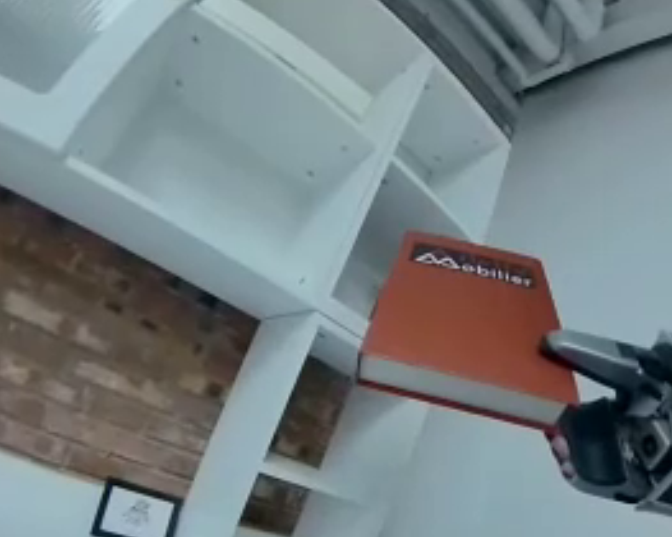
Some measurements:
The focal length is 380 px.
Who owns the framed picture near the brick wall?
I can't tell who owns it from the photo.
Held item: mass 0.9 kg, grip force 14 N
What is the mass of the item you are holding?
Its mass is 0.9 kg.
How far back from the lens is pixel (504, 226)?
1341 mm
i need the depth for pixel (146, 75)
623 mm
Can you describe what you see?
I see a thick reddish-orange book held in a gripper in front of an empty white shelving unit, with a brick wall and a small black-framed picture behind.
